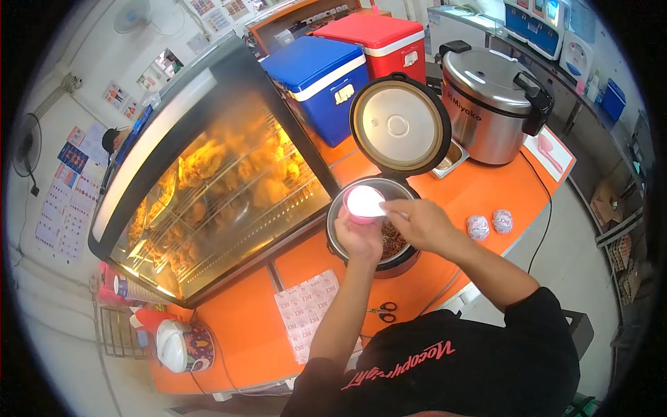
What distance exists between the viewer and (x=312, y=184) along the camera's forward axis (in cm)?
74.5

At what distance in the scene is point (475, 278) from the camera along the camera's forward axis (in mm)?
290

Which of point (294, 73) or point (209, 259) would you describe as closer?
point (294, 73)

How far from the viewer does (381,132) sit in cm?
52.7

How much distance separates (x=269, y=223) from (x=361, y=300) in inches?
18.15

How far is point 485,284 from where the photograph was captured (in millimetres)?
281

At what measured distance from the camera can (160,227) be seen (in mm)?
534

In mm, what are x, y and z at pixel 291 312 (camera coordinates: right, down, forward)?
(-154, 357, 706)

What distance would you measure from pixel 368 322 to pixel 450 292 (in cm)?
27.9

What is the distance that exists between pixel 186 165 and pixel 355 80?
65.5 cm

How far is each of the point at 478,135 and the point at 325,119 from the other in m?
0.583

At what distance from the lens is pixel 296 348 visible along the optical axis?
0.646 meters

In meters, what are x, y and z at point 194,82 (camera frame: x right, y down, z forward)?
(-0.302, -0.286, 0.324)

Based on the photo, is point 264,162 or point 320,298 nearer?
point 264,162

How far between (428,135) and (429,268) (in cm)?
41.4

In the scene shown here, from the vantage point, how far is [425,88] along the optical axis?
37.5 cm

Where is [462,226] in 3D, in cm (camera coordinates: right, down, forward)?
(52.0, 4.9, 74.8)

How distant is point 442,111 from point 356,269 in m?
0.386

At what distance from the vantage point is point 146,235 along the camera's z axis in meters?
0.551

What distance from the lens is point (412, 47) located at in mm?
640
